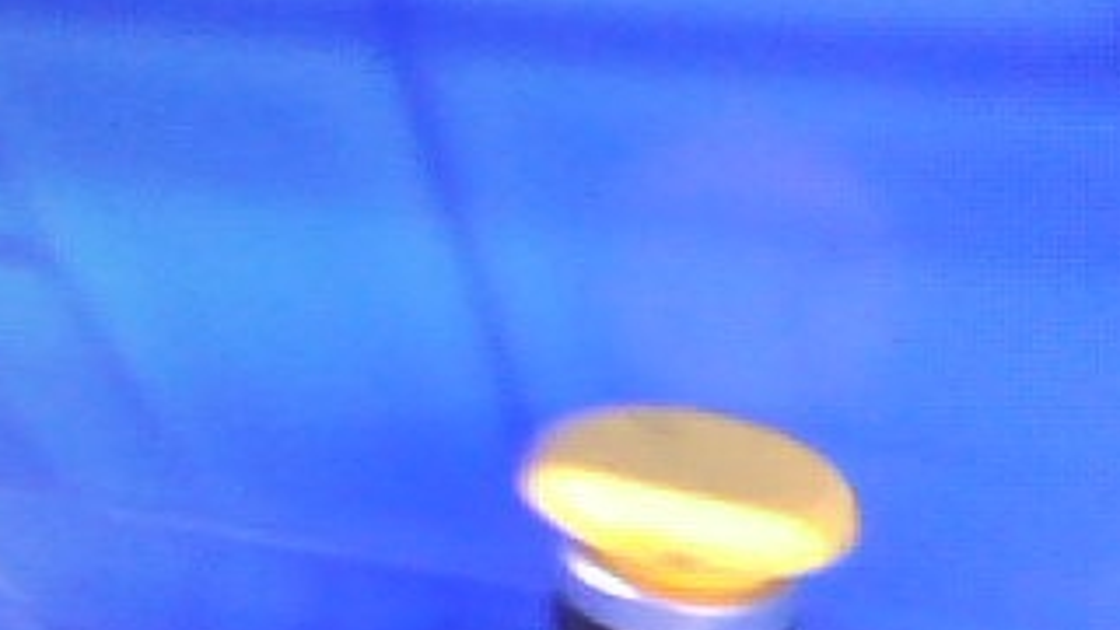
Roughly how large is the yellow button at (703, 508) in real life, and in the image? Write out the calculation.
Real size ≈ 3.8 cm
Edges: (528, 465), (850, 545)
Apparent size = √((850 − 528)² + (545 − 465)²) = 332 px
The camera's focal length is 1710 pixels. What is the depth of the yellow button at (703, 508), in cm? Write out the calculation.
Depth = focal length × real size / apparent size = 1710 × 3.8 / 332 = 19.6 cm
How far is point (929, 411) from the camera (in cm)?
20.5
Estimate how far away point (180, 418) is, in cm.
26.4
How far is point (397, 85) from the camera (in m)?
0.19
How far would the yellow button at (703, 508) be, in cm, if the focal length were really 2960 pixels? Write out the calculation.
Depth = focal length × real size / apparent size = 2960 × 3.8 / 332 = 33.9 cm
